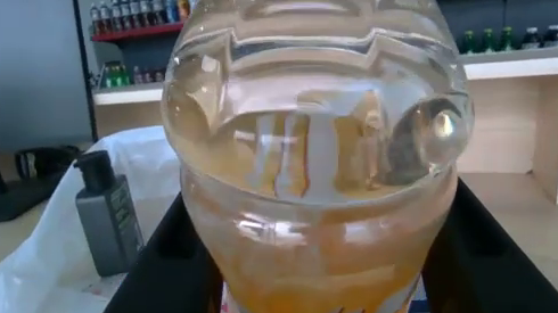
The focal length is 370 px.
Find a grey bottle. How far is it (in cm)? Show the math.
Position in the image: (108, 219)
Opposite edges: (80, 219), (132, 205)
Span in the image = sqrt((132 - 80)**2 + (219 - 205)**2) = 54 px
Physical span ~ 5.7 cm
Distance from the camera = focal length * physical span / span in the image = 370 * 5.7 / 54 = 39.1 cm
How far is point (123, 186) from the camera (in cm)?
43.1
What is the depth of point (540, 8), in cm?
153.1
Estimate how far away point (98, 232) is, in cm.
40.3
